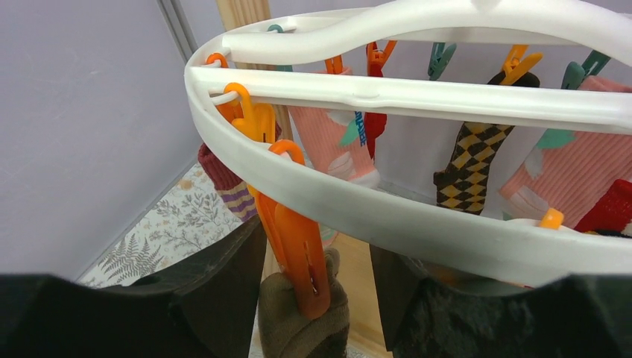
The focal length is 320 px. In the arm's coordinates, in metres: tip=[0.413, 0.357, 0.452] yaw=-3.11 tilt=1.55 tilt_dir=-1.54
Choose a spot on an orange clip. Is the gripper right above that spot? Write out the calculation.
Orange clip: at (293, 231)
Going straight down, the gripper lands: below the image
Gap right in the image ≈ -0.009 m
Gap up in the image ≈ -0.011 m (as if seen from straight overhead; perspective puts the point's pixel above the landing spot)
Image right, in the arm's axes = (cos(yaw), sin(yaw)) = (cos(-3.11), sin(-3.11)) = (-1.000, -0.032)
Image up, in the arm's axes = (-sin(yaw), cos(yaw)) = (0.032, -1.000)
Move = gap right * image right + gap up * image up = -0.009 * (-1.000, -0.032) + (-0.011) * (0.032, -1.000) = (0.009, 0.011) m
Goal = tip + move = (0.413, 0.357) + (0.009, 0.011) = (0.422, 0.368) m
Distance to move = sqrt(0.009^2 + 0.011^2) = 0.014 m
Lined up (within 0.02 m)? 0.014 < 0.02, so yes
